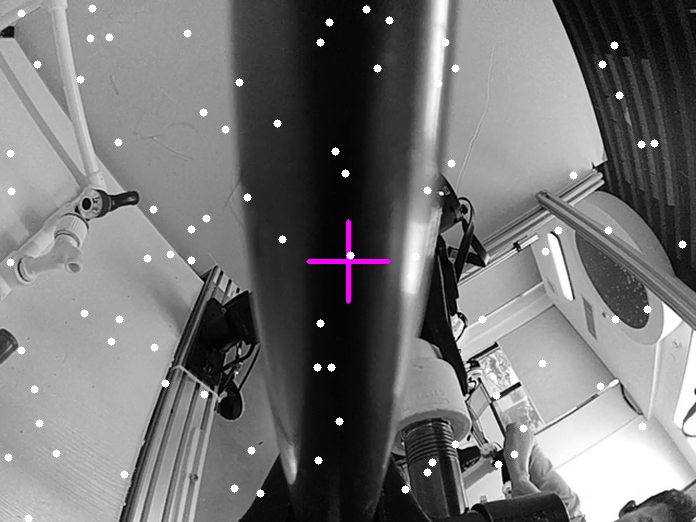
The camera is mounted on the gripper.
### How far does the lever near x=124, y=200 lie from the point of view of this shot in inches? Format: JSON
{"value_in": 17.6}

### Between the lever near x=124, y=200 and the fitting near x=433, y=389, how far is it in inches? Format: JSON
{"value_in": 18.5}

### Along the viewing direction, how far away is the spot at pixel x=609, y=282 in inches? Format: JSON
{"value_in": 108.3}

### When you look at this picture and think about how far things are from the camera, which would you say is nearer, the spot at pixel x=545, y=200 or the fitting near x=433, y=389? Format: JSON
{"value": "fitting near x=433, y=389"}

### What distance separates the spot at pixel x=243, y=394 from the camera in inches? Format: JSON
{"value_in": 25.8}

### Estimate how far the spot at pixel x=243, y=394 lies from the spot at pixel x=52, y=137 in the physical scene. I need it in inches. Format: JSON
{"value_in": 23.7}

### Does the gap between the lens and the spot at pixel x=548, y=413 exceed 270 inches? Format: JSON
{"value": false}

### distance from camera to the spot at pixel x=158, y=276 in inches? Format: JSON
{"value_in": 24.9}

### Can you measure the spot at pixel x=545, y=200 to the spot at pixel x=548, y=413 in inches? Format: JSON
{"value_in": 183.3}

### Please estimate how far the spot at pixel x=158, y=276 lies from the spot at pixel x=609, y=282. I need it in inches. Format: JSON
{"value_in": 138.7}

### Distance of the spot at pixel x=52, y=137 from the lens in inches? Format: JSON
{"value_in": 20.1}

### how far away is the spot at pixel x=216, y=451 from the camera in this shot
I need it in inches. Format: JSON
{"value_in": 19.9}

